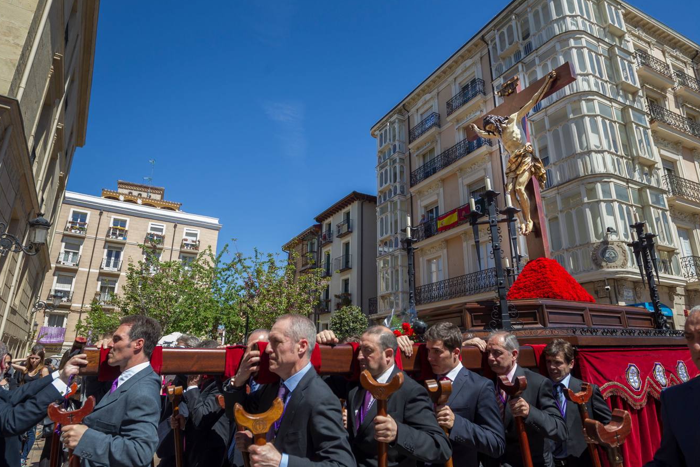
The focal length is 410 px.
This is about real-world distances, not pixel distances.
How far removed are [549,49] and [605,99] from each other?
3121mm

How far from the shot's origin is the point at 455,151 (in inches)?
829

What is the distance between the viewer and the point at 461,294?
1805 cm

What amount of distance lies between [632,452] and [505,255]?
14346mm

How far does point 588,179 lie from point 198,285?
20.6m

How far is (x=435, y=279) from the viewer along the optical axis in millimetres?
21033

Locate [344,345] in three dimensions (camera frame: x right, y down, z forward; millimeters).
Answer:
(-39, 760, 2764)

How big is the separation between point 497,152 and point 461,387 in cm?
1776

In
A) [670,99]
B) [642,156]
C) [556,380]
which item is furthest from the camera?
[670,99]

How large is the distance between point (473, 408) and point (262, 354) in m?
1.51

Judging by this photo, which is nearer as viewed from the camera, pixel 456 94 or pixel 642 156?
pixel 642 156

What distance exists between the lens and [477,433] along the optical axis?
8.40 ft

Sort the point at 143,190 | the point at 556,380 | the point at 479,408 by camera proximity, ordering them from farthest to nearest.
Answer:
the point at 143,190 > the point at 556,380 > the point at 479,408

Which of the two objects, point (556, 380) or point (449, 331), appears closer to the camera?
point (449, 331)

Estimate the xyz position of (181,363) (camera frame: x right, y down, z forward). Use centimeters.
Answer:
(-104, 80, 252)

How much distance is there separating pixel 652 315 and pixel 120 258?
39.7 metres

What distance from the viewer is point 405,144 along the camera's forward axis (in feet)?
83.5

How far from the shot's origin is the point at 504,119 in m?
8.61

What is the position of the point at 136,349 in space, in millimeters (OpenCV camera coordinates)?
(-1326, 719, 2531)

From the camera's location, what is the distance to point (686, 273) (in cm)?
1632

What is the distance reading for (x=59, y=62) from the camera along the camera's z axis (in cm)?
1137

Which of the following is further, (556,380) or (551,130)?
(551,130)

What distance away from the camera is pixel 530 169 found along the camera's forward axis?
8.22 m
